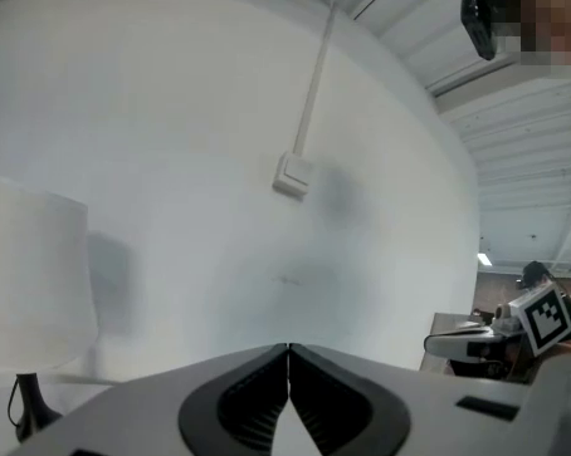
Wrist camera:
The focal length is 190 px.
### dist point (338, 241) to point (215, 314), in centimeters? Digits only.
39.2

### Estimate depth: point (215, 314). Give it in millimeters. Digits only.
387

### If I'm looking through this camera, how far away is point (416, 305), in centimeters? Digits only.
71.1

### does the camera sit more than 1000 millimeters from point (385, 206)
nope

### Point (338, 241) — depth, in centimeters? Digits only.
55.4

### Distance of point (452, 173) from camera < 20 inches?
nope

